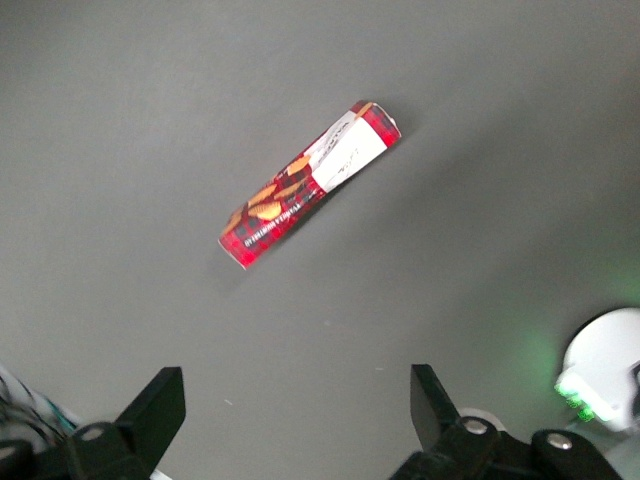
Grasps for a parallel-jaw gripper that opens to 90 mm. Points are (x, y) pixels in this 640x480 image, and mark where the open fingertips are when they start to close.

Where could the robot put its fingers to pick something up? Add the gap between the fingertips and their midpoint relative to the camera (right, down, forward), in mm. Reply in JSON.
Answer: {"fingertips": [[285, 162], [345, 204]], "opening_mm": 74, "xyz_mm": [-7, -62, 393]}

